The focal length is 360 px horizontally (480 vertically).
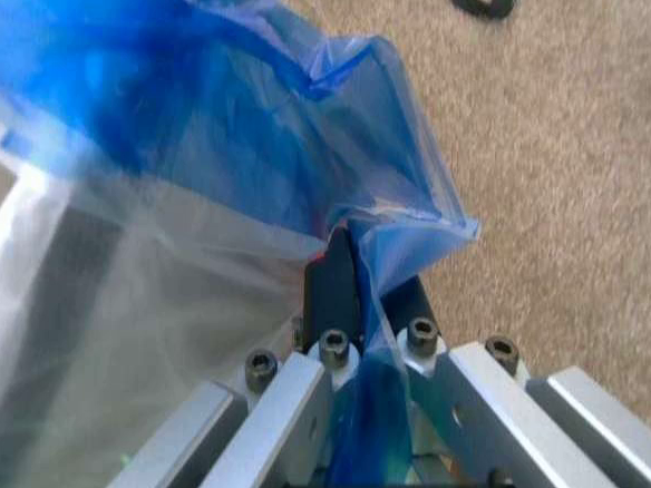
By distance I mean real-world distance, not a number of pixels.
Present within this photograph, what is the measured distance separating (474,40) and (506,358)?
313 mm

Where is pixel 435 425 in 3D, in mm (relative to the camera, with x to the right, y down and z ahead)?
(27, 33, 89)

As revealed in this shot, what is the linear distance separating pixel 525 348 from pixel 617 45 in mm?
204

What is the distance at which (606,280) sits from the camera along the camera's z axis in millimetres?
255

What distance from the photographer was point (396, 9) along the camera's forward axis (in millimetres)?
370

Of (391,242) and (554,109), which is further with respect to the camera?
(554,109)

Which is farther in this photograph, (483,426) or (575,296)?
(575,296)

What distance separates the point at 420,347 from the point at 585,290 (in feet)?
0.750

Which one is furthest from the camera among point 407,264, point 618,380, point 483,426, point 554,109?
point 554,109

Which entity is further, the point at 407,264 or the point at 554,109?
the point at 554,109

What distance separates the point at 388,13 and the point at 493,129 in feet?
0.475

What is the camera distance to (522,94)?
12.17 inches

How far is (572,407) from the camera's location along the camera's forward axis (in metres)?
0.070

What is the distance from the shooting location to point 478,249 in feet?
0.935

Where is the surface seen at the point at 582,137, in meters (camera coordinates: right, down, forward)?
(0.200, -0.062, 0.286)

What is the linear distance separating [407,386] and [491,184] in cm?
24.2

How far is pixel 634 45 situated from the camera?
294mm

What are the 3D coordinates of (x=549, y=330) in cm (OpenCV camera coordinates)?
(15.6, 4.5, 25.6)

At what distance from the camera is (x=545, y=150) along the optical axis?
29.1 centimetres

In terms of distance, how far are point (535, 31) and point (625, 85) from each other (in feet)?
0.250

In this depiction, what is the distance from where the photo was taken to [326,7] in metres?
0.398

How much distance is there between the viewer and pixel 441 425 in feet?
0.282

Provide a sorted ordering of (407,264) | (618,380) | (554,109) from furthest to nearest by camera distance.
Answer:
(554,109), (618,380), (407,264)
